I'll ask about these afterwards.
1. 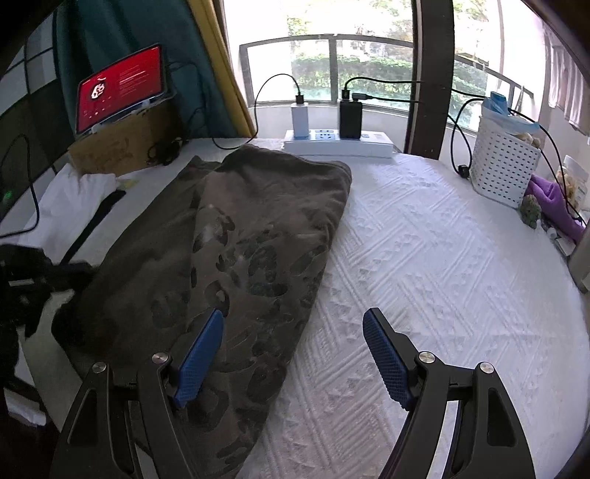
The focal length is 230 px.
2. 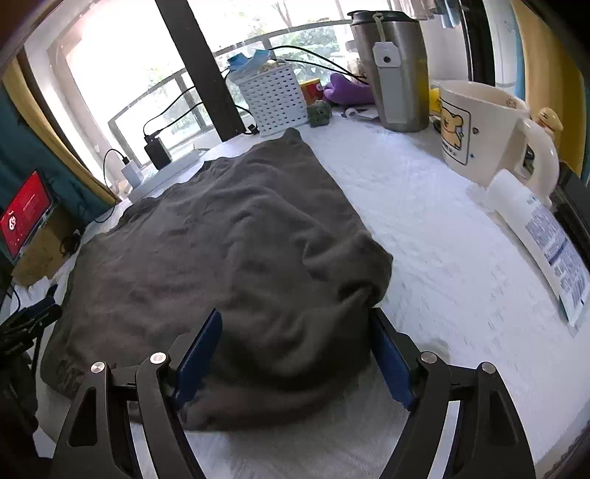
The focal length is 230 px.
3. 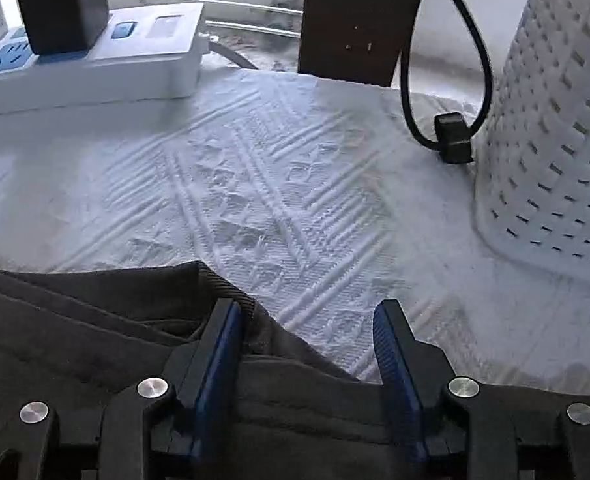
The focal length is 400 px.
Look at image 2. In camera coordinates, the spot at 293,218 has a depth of 0.18 m.
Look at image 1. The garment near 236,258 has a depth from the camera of 0.19 m.
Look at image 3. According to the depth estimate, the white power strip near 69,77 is 0.17 m from the camera.
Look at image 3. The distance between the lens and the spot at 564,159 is 0.10 m.
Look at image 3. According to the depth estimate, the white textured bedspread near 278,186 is 0.16 m from the camera.
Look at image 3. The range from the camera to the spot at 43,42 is 0.16 m.
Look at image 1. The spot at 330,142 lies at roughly 0.34 m from the camera.
